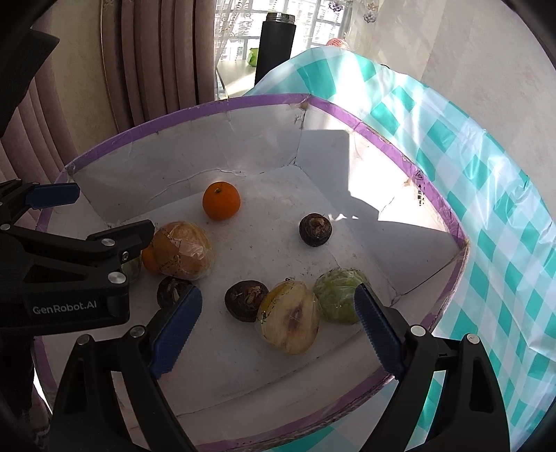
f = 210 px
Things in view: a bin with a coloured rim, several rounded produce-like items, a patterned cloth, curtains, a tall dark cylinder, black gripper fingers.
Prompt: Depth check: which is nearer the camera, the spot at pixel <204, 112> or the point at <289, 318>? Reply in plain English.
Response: Measured from the camera, the closer of the spot at pixel <204, 112> and the point at <289, 318> is the point at <289, 318>.

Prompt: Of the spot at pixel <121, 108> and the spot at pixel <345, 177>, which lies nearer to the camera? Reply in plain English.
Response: In the comparison between the spot at pixel <121, 108> and the spot at pixel <345, 177>, the closer to the camera is the spot at pixel <345, 177>.

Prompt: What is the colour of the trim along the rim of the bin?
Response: Purple

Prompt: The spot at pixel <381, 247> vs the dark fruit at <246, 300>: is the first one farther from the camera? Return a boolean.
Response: True

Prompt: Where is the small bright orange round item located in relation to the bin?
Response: The small bright orange round item is inside the bin.

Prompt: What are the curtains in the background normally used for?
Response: They are normally used to cover a window and block light or provide privacy.

